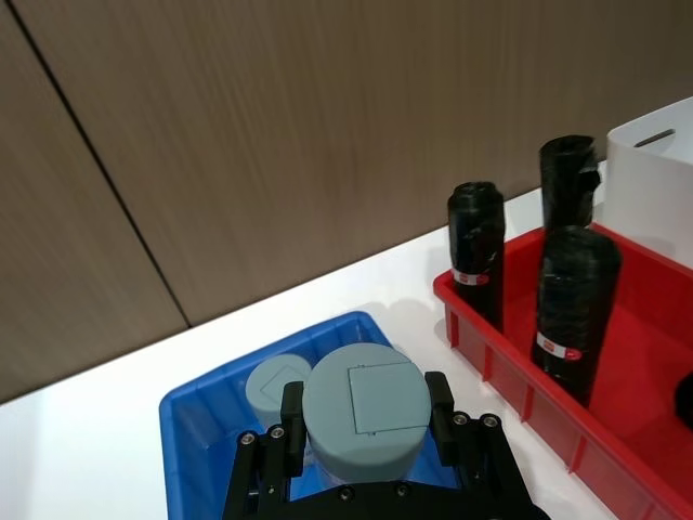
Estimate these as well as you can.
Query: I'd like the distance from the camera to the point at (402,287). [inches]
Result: Its depth is about 19.0 in.
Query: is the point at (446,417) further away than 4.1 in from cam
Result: yes
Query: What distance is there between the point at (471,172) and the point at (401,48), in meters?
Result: Just about 0.187 m.
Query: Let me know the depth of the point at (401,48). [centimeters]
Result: I'd estimate 42.9 cm.
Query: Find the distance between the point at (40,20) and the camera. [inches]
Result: I'd estimate 12.0 in.
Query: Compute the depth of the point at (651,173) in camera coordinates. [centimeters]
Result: I'd estimate 40.9 cm.
